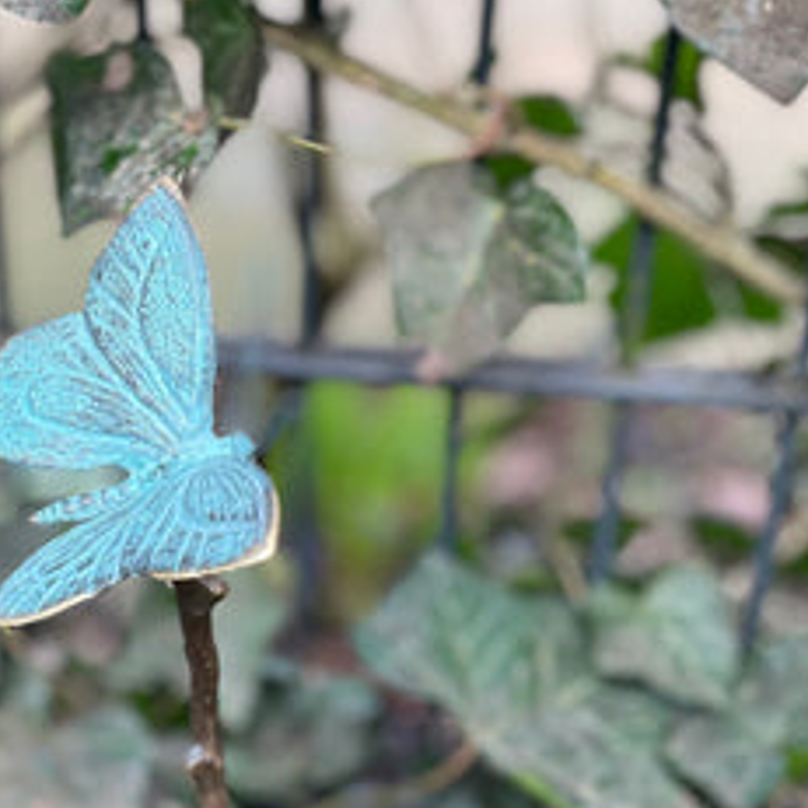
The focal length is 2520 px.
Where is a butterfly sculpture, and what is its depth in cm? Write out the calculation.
Position in the image: (127, 424)
Endpoints: (120, 578), (152, 190)
Apparent span = sqrt((152 - 120)^2 + (578 - 190)^2) = 389 px
Physical span: about 7.2 cm
Depth = focal length * physical span / apparent span = 2520 * 7.2 / 389 = 46.6 cm
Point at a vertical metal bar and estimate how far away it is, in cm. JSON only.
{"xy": [662, 134], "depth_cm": 60.8}
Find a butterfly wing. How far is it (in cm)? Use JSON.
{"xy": [148, 536], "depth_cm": 43.2}
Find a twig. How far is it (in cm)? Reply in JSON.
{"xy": [501, 138], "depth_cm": 59.9}
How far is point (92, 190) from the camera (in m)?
0.581
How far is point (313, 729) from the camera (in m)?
0.707
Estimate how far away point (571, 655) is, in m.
0.654
